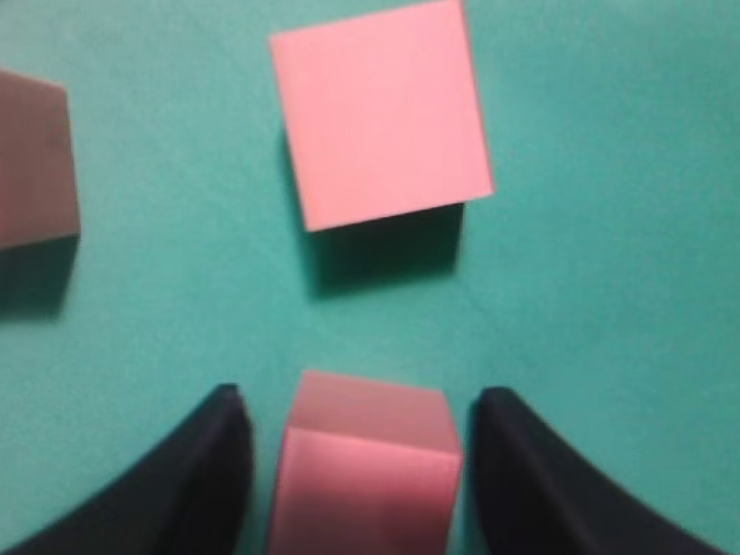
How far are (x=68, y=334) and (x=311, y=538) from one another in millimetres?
69

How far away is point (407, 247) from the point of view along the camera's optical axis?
12.9cm

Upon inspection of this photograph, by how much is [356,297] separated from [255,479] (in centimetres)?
4.6

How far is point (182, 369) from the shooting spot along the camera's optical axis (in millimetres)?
135

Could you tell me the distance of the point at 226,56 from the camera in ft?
0.402

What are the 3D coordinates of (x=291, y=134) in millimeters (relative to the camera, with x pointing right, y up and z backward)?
(-12, 23, -96)

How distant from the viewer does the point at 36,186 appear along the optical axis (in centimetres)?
11.0

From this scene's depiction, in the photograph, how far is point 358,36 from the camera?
9.3 cm

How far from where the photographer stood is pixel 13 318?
0.132 meters

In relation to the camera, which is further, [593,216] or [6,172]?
[593,216]

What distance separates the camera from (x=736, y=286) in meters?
0.132

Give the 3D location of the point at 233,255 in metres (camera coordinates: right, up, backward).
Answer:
(-0.029, 0.005, -0.130)

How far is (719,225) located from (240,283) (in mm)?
102

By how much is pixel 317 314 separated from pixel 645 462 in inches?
3.11

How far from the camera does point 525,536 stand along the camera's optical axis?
0.308 feet

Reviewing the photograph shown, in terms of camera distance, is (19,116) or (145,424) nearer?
(19,116)

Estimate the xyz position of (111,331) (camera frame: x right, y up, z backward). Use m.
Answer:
(-0.056, -0.012, -0.133)

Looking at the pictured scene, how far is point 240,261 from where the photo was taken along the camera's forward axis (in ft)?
0.428

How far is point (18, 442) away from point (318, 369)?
68 millimetres

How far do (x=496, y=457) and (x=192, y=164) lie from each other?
0.082m
